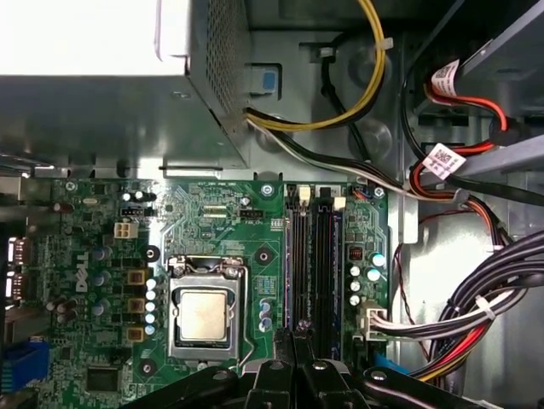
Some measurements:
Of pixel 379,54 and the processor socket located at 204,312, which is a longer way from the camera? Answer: I think the processor socket located at 204,312.
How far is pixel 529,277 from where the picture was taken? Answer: Looks like 15.8cm.
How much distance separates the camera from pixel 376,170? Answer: Around 21.4cm.
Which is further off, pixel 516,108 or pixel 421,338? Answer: Pixel 516,108 is further away.
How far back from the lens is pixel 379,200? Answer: Pixel 379,200 sits about 22.2cm away.
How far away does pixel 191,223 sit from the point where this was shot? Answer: Roughly 22.4cm.
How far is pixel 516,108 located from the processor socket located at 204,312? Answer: Close to 23.5cm.
